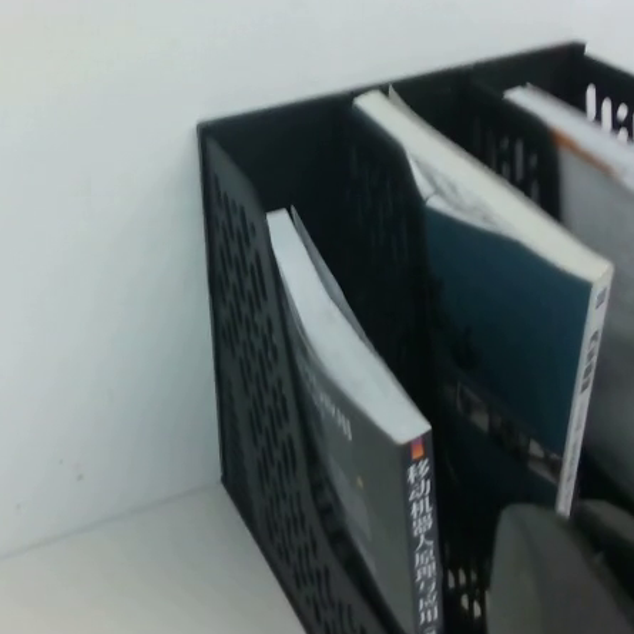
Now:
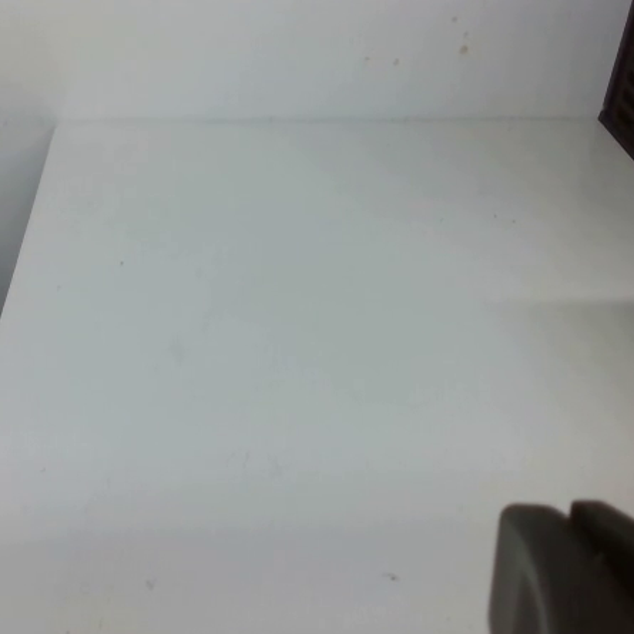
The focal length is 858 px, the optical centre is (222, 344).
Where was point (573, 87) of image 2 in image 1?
[188, 467]
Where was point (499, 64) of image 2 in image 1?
[115, 475]
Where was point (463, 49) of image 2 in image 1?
[78, 476]
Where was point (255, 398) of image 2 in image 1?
out of view
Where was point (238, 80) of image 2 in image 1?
out of view
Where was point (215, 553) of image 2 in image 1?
out of view
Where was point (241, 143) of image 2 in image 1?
out of view
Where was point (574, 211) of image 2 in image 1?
[209, 630]
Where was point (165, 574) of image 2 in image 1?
out of view
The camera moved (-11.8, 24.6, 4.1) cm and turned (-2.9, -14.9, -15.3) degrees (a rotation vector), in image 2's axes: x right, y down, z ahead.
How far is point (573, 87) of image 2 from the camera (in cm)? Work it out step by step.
In image 1: (188, 467)
Lens distortion: small
Without the rotation = (188, 467) rotated by (2.9, 14.9, 15.3) degrees = (385, 442)
Parallax in y = 442 - 87 = 355 px
Pixels from centre = 442 - 344 = 98 px
Depth = (focal length * move down - pixels from centre * move ahead) / parallax = (858 * 24.6 - 98 * 4.1) / 355 = (21106.8 - 401.8) / 355 = 20705 / 355 = 58.3 cm
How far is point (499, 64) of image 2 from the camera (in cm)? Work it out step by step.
In image 1: (115, 475)
Lens distortion: small
Without the rotation = (115, 475) rotated by (2.9, 14.9, 15.3) degrees = (312, 428)
Parallax in y = 428 - 64 = 364 px
Pixels from centre = 428 - 344 = 84 px
Depth = (focal length * move down - pixels from centre * move ahead) / parallax = (858 * 24.6 - 84 * 4.1) / 364 = (21106.8 - 344.4) / 364 = 20762.4 / 364 = 57.0 cm
